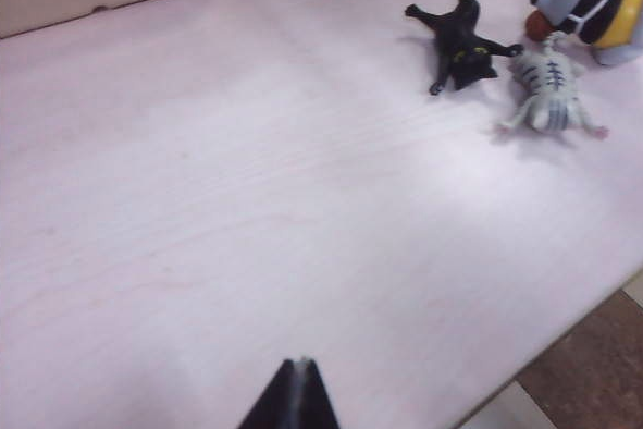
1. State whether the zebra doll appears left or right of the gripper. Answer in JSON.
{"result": "right"}
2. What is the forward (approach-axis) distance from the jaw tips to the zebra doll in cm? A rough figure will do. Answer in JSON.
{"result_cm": 13}
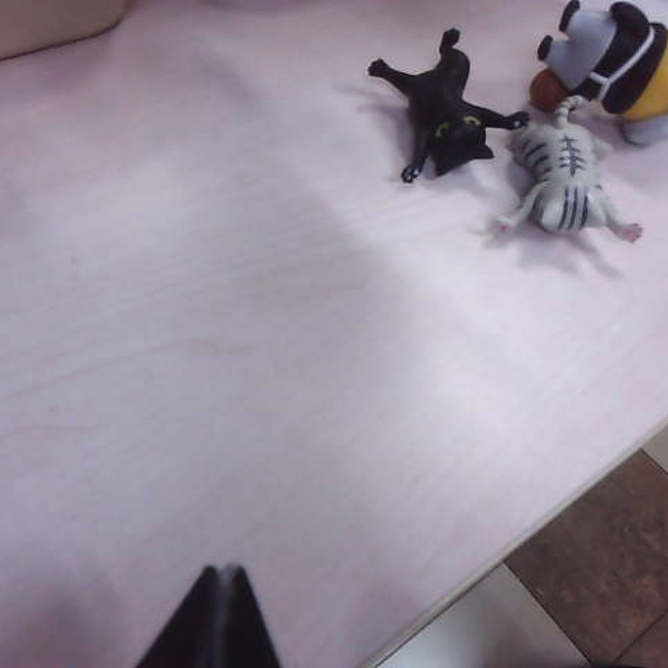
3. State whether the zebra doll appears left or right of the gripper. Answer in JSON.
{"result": "right"}
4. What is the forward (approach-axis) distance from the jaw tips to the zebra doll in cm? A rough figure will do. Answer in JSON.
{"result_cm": 13}
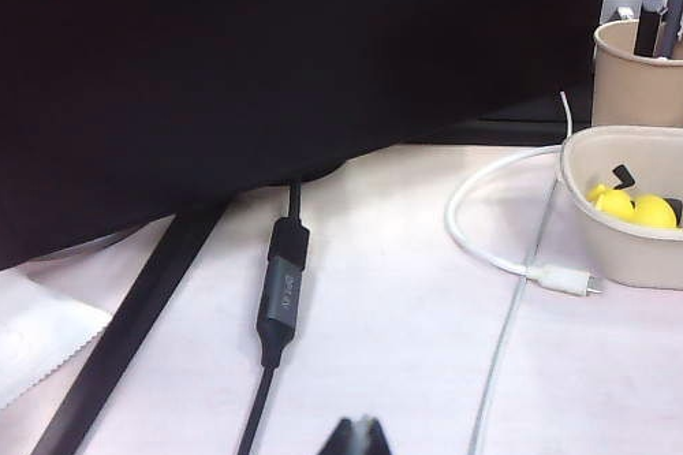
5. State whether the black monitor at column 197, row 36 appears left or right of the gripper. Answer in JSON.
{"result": "left"}
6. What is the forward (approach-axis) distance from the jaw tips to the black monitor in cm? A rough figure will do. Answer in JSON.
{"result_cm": 20}
